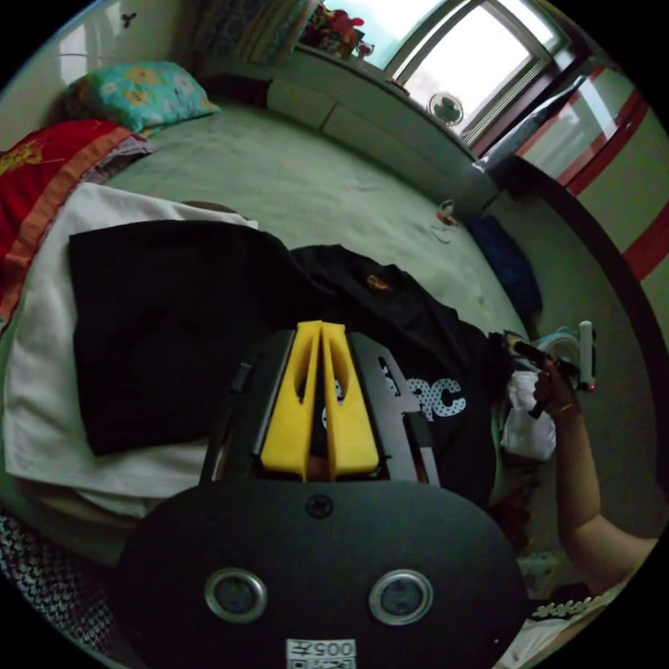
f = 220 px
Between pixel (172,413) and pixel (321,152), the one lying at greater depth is pixel (321,152).
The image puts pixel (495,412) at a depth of 59.4 centimeters.
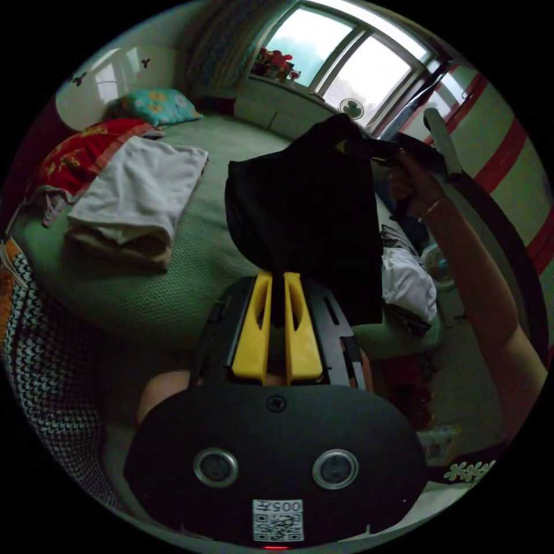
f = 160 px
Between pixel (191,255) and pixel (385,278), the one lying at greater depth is pixel (385,278).
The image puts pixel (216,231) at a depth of 42.3 centimeters.
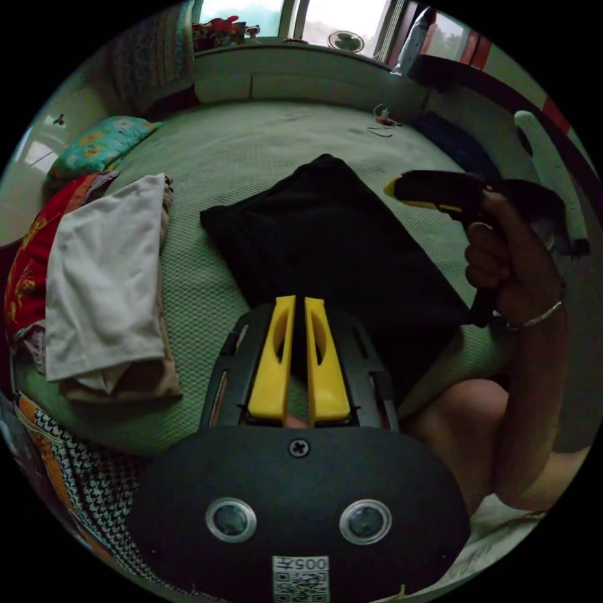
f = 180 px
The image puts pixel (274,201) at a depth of 35.6 centimeters.
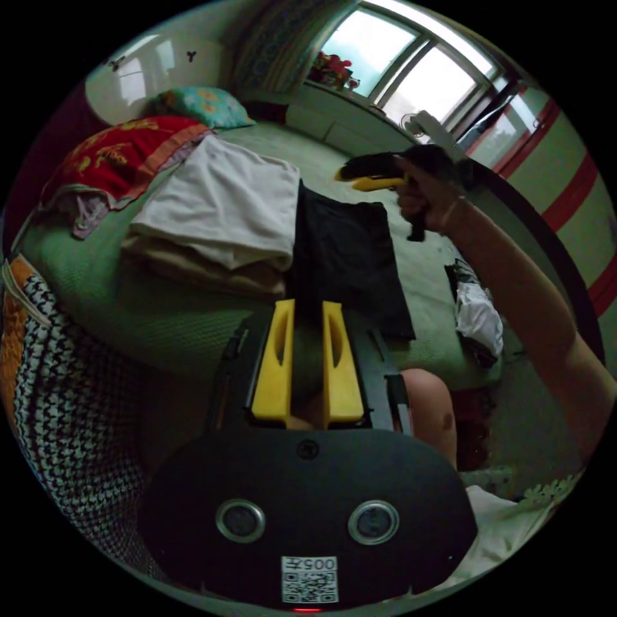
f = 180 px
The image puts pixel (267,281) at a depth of 33.0 centimeters.
